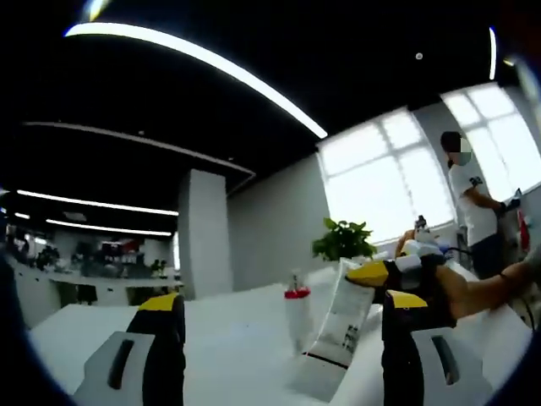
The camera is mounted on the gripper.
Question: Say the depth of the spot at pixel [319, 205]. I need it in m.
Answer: 2.686 m

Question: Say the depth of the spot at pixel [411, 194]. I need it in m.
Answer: 1.847 m

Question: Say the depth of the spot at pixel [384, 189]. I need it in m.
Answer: 2.108 m

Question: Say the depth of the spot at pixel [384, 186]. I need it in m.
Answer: 2.107 m

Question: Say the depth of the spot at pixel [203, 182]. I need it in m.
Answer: 2.912 m

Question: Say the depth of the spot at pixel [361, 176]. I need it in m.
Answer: 2.337 m

